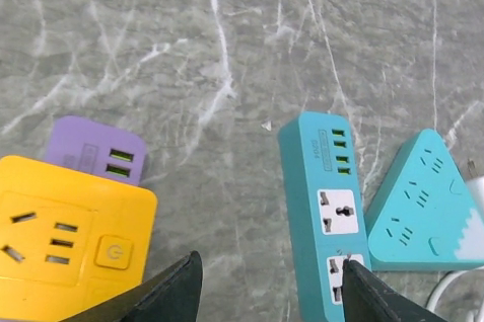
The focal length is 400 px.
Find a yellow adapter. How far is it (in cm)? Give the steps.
Position in the image: (61, 237)
Opposite edges: (40, 321), (77, 172)
Apparent span = sqrt((77 - 40)^2 + (321 - 172)^2) = 154 px
Physical span: about 5.7 cm
Depth = focal length * physical span / apparent span = 400 * 5.7 / 154 = 14.8 cm
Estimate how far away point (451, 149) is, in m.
0.43
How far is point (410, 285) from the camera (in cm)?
36.0
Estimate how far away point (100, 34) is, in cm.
26.1
